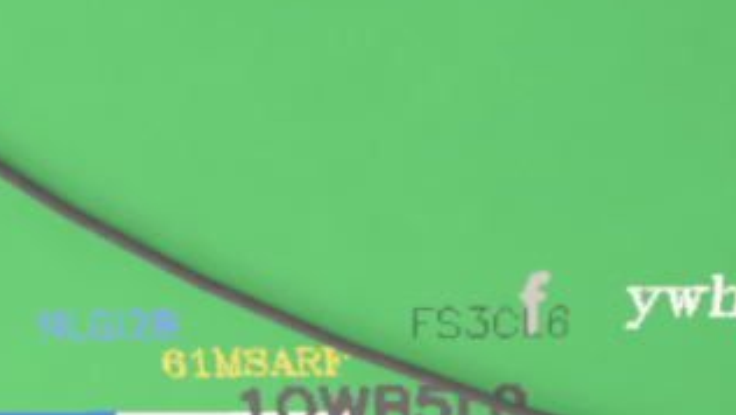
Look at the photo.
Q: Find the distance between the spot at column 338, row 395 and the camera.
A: 8.5 inches
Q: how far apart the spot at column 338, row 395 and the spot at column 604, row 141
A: 3.4 inches
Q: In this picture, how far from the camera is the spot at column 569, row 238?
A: 7.8 inches
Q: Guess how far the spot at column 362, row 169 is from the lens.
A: 7.8 inches
